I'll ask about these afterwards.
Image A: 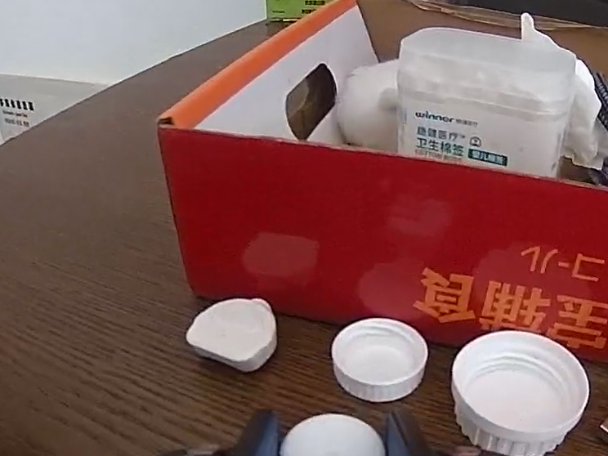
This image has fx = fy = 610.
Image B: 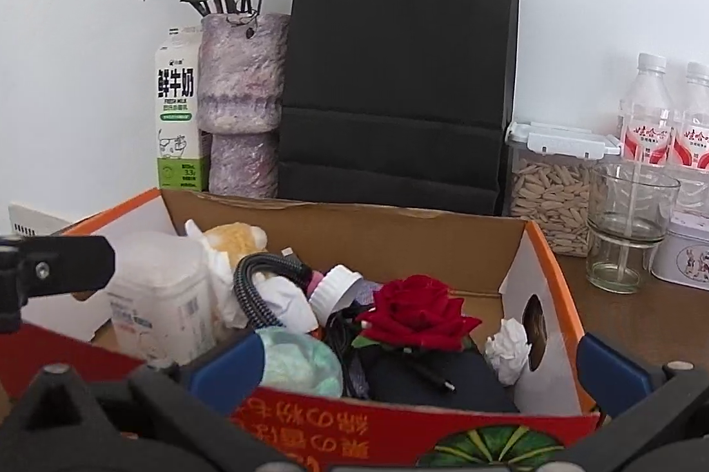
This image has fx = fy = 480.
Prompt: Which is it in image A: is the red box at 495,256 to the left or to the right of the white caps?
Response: Right

